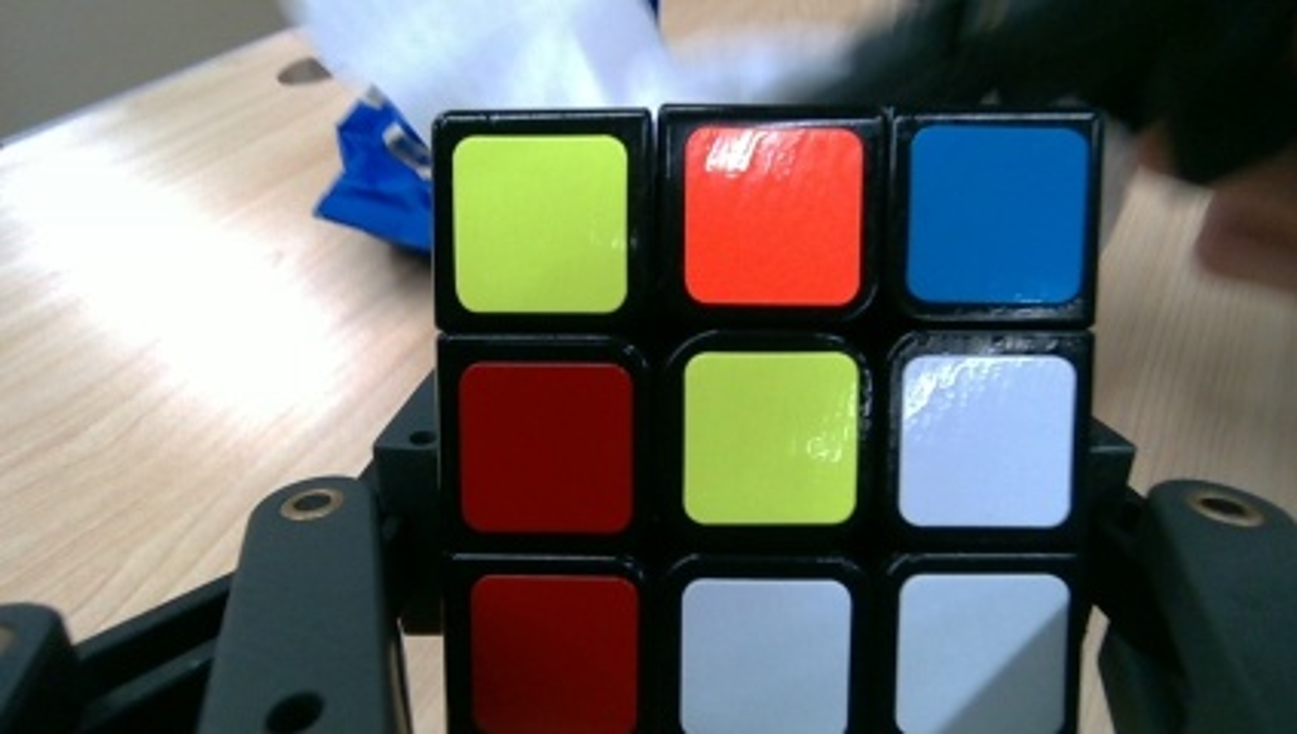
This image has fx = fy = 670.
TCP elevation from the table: 2.6 inches.
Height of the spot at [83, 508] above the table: 0.0 inches.
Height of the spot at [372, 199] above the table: 1.4 inches.
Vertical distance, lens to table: 6.1 inches.
